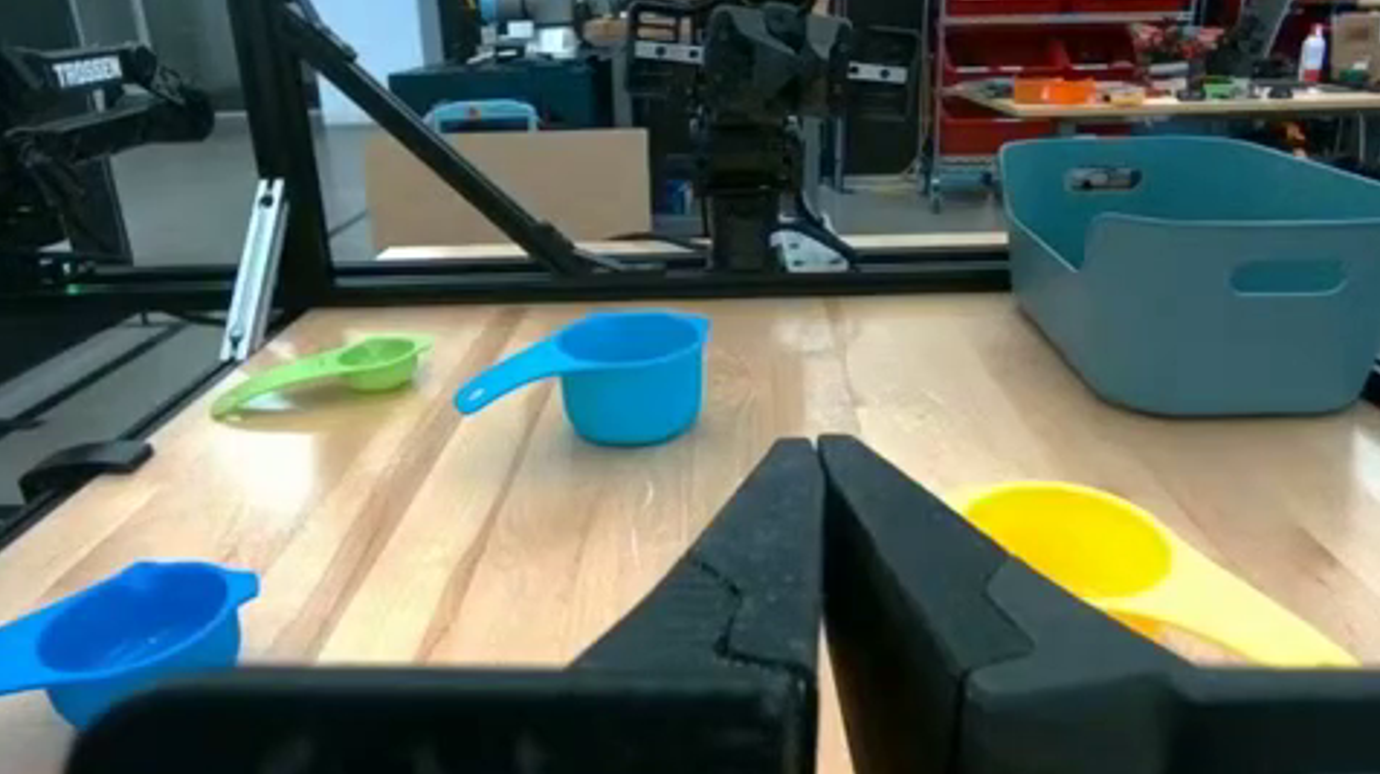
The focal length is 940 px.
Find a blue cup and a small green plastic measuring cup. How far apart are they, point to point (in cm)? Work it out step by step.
Blue cup: pixel (618, 392), depth ~ 49.8 cm
Small green plastic measuring cup: pixel (375, 363), depth ~ 59.2 cm
Difference across the image ~ 16.5 cm
Depth difference = 59.2 - 49.8 = 9.4 cm
Distance = sqrt(difference across the image**2 + depth difference**2) = sqrt(16.5**2 + 9.4**2) = 19.0 cm
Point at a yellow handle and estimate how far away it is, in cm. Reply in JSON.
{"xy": [1198, 601], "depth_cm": 30.5}
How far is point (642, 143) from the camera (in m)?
2.538
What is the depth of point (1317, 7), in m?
3.535
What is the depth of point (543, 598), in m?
0.394
